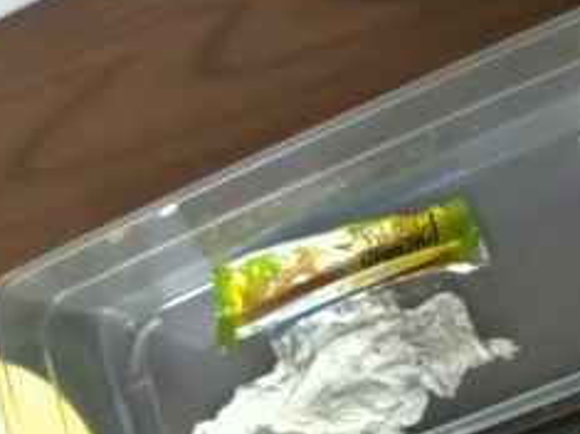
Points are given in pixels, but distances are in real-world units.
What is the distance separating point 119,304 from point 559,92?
0.24 meters

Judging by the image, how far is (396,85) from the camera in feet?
1.43

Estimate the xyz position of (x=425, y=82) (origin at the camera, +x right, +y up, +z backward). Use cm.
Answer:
(5.8, 5.7, -34.7)

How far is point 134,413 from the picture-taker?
0.42 meters

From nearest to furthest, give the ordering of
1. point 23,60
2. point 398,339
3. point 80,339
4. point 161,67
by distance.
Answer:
point 398,339
point 80,339
point 161,67
point 23,60

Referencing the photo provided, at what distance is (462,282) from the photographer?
390 millimetres

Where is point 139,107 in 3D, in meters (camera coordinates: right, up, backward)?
(-0.088, 0.063, -0.482)

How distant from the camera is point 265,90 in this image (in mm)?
460

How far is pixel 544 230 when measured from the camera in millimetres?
386

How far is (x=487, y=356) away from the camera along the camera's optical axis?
0.36 metres

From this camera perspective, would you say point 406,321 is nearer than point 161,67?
Yes

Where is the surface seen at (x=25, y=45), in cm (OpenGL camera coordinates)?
(-16.5, 10.6, -52.0)

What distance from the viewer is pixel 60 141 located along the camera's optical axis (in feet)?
1.62

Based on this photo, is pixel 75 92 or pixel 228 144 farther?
pixel 75 92

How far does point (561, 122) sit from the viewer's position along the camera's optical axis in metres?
0.39

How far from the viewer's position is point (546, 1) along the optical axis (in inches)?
16.65

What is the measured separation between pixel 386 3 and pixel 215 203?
0.521ft

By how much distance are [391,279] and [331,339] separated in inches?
1.60

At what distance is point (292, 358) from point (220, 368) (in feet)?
0.15

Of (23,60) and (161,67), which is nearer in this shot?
(161,67)

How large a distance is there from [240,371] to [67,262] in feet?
0.35

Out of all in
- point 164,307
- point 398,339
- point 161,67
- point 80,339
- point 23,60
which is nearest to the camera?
point 398,339

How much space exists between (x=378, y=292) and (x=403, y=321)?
19 mm
